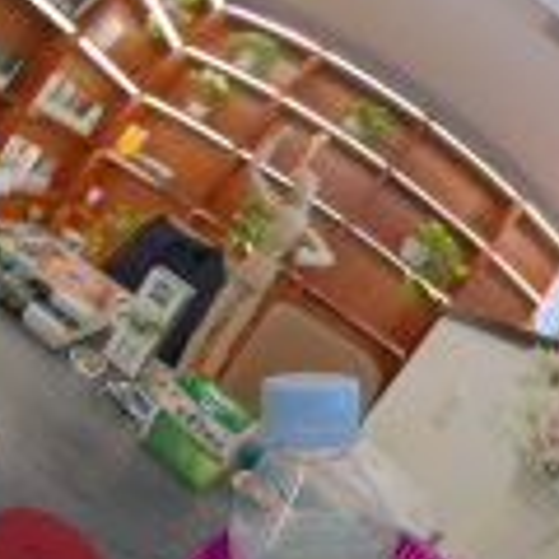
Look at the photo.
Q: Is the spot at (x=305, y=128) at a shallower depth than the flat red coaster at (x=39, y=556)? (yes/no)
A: No.
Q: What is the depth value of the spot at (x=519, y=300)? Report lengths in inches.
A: ~96.8 in.
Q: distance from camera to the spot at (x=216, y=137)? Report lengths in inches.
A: ~96.5 in.
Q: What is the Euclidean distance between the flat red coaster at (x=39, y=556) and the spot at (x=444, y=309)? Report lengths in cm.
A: ~139.8 cm.
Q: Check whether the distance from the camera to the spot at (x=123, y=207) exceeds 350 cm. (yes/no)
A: No.
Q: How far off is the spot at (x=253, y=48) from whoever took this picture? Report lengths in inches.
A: ~91.2 in.
